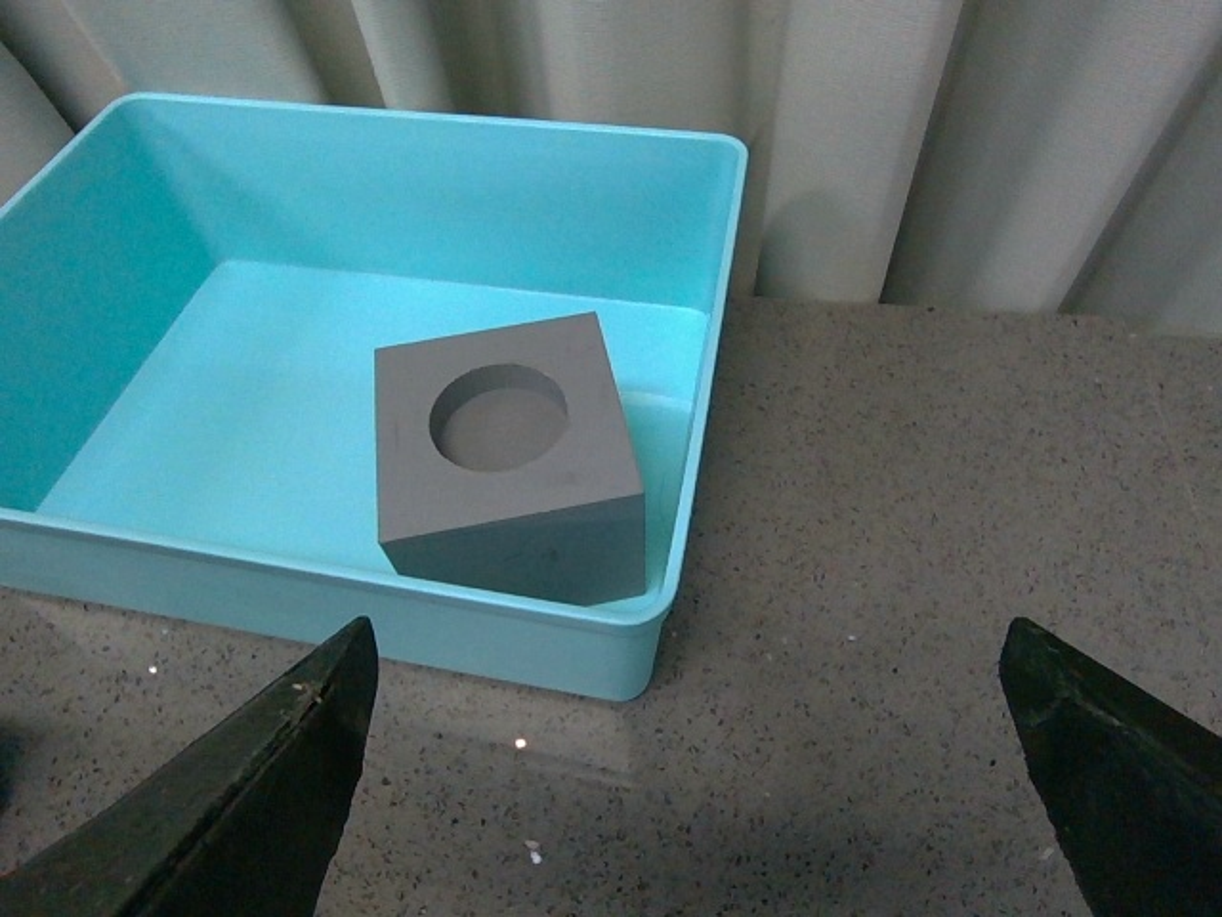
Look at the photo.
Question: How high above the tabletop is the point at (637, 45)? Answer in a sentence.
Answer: It's 0.126m up.

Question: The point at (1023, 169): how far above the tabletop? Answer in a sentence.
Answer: Its height is 0.069m.

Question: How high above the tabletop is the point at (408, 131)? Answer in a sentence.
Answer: It's 0.094m up.

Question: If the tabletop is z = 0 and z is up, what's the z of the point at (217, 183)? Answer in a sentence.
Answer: Its height is 0.057m.

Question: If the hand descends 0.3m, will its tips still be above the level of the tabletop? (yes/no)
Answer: no

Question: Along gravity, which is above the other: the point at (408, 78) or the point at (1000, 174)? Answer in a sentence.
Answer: The point at (408, 78) is higher.

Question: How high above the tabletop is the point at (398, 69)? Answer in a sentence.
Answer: It's 0.118m up.

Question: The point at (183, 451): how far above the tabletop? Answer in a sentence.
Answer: Its height is 0.000m.

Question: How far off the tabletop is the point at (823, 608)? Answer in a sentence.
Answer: Its height is 0.000m.

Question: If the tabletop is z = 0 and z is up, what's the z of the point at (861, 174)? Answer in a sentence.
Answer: It's 0.076m up.

